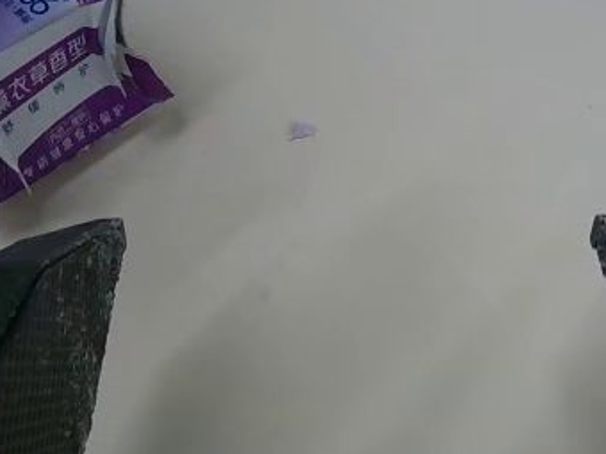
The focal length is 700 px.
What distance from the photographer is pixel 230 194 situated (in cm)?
15.9

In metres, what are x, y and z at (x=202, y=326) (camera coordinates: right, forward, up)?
(-0.020, 0.137, -0.019)

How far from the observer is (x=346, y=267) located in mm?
146

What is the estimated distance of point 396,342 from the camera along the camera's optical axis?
135mm

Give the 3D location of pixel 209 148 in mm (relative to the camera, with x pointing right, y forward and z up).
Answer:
(-23, 168, 19)

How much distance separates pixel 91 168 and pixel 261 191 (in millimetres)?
41

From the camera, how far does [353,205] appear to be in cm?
15.6

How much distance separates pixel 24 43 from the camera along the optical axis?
13.2 cm

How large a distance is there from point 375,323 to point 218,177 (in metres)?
0.051

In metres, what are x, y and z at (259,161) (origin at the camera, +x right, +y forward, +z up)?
(-0.010, 0.165, 0.016)

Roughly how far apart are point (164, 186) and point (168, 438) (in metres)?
0.061

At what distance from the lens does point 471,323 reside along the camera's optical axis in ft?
0.449

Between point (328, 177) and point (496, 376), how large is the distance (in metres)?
0.058

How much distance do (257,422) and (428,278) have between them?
0.149ft

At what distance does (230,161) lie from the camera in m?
0.165

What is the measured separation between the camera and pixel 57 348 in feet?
0.255

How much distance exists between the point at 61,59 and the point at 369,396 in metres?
0.091

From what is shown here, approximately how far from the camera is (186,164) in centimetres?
16.5
